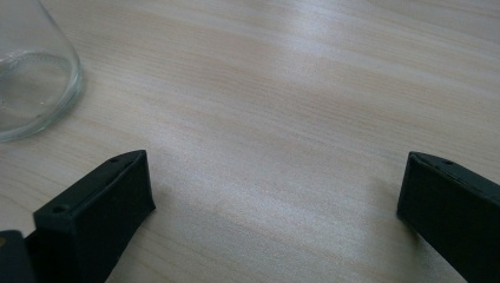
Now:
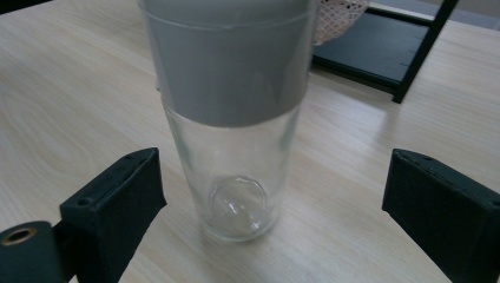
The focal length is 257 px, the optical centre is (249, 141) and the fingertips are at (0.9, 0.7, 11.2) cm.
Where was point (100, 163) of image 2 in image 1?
out of view
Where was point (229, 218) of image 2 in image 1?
[3, 115]
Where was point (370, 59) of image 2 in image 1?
out of view
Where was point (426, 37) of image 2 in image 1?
out of view
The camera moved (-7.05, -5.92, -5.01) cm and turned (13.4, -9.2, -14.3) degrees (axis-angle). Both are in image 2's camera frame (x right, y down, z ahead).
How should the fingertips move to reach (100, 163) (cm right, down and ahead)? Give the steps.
Same point in image 1: out of view, so can't triangulate
Depth ≈ 22.5 cm
Right of the camera = (x − centre x) × depth ÷ focal length = (100 − 249) × 22.5 ÷ 257 = -13.0 cm
Down from the camera = (y − centre y) × depth ÷ focal length = (163 − 141) × 22.5 ÷ 257 = 1.9 cm
Offset = (right, down, depth) − fingertips = (-13.0, 1.9, 22.5) − (0.9, 0.7, 11.2) = (-13.9, 1.2, 11.3) cm
If I closed now, would that point be between the fingertips? no
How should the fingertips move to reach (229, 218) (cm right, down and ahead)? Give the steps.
Same point in image 1: (3, 115)
Lens distortion: small
With the camera's turn undone = (3, 115) rotated by (-13.4, 9.2, 14.3) degrees = (80, 127)
Shift in x = 80 − 229 = -149 px
Pixels from centre = 80 − 249 = -169 px
Depth = (focal length × move right − pixels from centre × move ahead) ÷ shift = (257 × (-7.05) − (-169) × (-5.01)) ÷ (-149) = (-1811.85 − 846.69) ÷ (-149) = -2658.54 ÷ (-149) = 17.8 cm
Right of the camera = (x − centre x) × depth ÷ focal length = (229 − 249) × 17.8 ÷ 257 = -1.4 cm
Down from the camera = (y − centre y) × depth ÷ focal length = (218 − 141) × 17.8 ÷ 257 = 5.3 cm
Offset = (right, down, depth) − fingertips = (-1.4, 5.3, 17.8) − (0.9, 0.7, 11.2) = (-2.3, 4.6, 6.6) cm
If I closed now, would that point be between the fingertips? no
